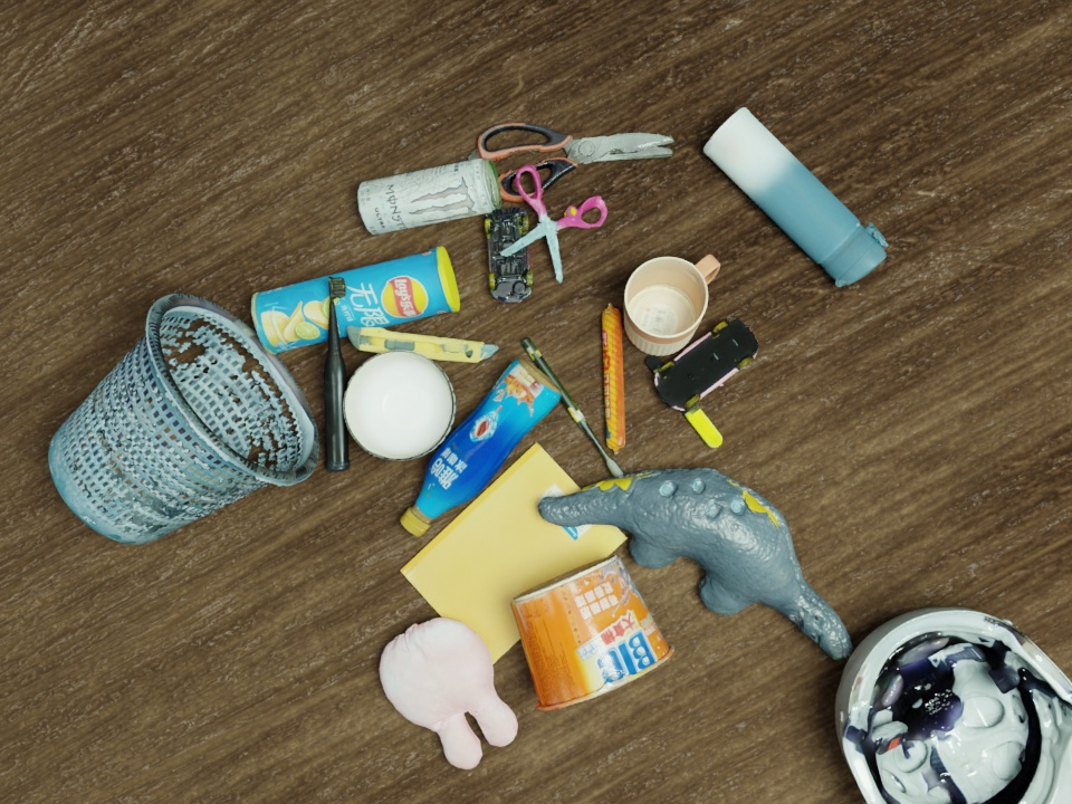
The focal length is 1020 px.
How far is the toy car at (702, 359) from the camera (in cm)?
109.5
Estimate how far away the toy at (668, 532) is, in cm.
106.1
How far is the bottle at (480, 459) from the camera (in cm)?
108.7
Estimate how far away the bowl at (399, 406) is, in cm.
109.6
